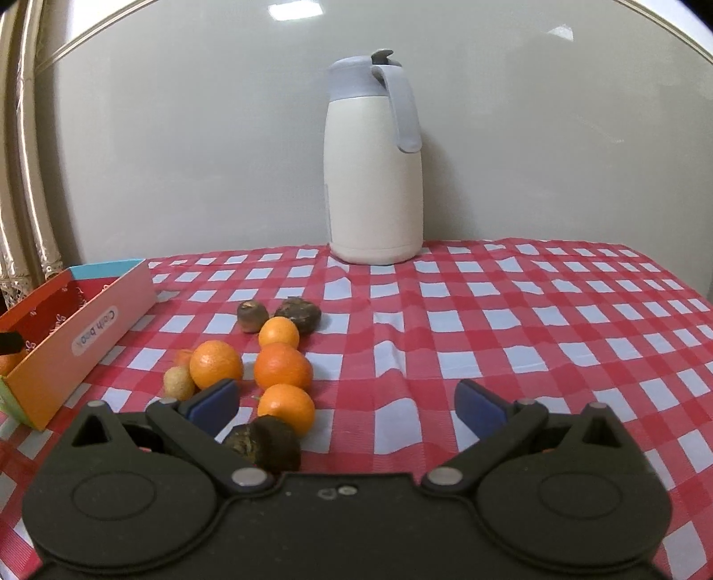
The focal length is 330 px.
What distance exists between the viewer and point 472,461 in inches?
2.37

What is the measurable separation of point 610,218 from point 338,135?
0.526 m

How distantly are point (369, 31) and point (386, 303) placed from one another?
0.422 metres

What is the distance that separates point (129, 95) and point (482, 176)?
66.4 cm

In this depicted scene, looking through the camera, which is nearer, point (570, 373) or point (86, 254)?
point (570, 373)

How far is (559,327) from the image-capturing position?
0.261 meters

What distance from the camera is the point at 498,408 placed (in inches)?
3.66

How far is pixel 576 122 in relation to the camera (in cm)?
40.7

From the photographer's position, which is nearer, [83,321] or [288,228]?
[83,321]

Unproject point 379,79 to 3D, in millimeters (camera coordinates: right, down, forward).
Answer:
(36, -253, 314)

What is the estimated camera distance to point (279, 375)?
19.9 centimetres

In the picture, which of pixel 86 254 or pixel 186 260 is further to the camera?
pixel 86 254

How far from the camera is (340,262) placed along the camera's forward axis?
16.56 inches

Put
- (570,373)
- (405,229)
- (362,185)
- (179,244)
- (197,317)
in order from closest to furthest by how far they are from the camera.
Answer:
(570,373) < (197,317) < (362,185) < (405,229) < (179,244)

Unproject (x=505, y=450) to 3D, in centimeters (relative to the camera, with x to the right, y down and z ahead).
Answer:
(3.5, 3.3, 6.3)

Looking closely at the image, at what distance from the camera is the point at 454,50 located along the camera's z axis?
1.266ft

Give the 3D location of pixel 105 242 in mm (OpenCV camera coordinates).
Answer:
(-533, -132, 579)

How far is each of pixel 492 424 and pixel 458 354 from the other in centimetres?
15.8

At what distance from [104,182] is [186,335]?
499 millimetres

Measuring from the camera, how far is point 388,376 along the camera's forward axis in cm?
21.9

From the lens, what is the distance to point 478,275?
0.371 meters

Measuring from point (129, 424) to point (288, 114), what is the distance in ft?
1.666

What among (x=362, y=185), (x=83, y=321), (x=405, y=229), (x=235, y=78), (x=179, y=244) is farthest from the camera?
(x=179, y=244)
